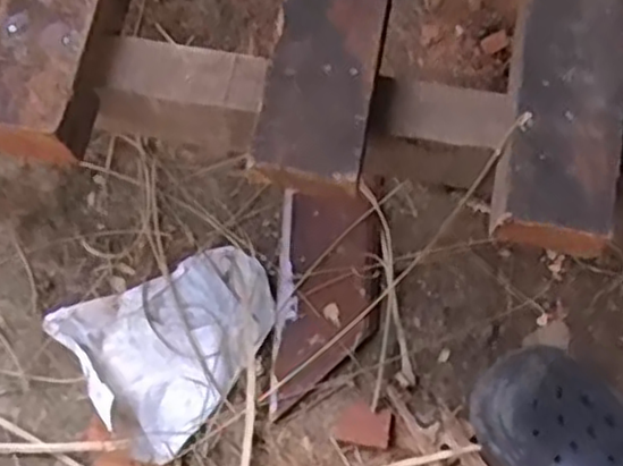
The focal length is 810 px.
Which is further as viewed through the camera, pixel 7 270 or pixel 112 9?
pixel 7 270

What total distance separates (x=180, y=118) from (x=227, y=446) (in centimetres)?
31.5

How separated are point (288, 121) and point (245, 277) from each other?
300 millimetres

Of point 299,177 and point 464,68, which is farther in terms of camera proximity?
point 464,68

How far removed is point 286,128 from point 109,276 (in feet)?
1.142

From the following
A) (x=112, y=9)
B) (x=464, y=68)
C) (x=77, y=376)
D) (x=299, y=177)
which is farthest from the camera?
(x=464, y=68)

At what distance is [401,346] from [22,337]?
1.098ft

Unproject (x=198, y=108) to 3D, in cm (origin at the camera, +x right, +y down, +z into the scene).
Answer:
(-6.7, -7.3, 47.8)

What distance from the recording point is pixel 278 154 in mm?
426

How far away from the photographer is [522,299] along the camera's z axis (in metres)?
0.733

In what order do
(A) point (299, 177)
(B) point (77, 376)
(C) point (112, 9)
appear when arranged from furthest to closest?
(B) point (77, 376) > (C) point (112, 9) > (A) point (299, 177)

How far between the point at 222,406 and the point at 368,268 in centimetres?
17.4

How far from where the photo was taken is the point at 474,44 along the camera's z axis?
2.622 feet

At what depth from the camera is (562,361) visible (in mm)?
654

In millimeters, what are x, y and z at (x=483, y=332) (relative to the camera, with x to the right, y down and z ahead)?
(152, 88, 712)

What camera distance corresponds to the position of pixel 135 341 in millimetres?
698

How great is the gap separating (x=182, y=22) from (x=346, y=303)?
1.075ft

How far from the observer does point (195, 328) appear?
70.8 centimetres

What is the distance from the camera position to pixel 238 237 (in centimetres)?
73.9

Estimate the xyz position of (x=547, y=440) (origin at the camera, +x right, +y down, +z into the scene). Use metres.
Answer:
(0.183, 0.161, 0.623)

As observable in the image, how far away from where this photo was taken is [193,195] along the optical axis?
29.73 inches

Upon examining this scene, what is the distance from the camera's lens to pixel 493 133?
1.498ft

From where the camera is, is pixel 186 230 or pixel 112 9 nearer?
pixel 112 9
